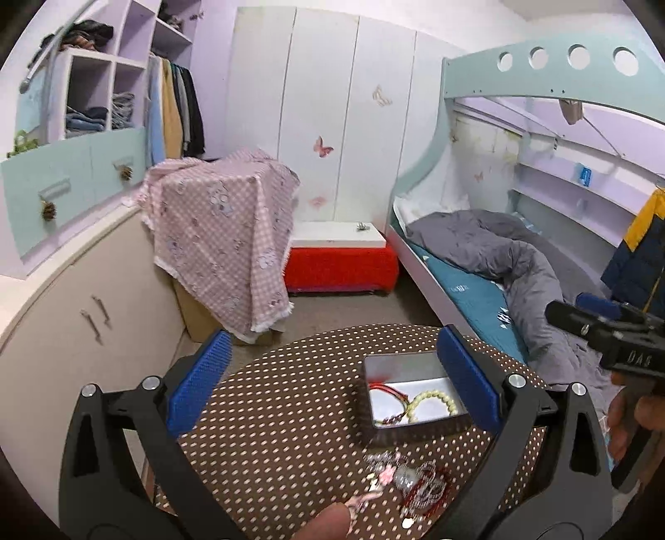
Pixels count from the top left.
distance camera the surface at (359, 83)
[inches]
51.4 in
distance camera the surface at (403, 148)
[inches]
60.6 in
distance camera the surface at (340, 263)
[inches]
57.9 in
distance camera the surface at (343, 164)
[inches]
61.0 in
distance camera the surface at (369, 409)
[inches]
8.4 in
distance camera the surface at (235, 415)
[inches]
9.6 in
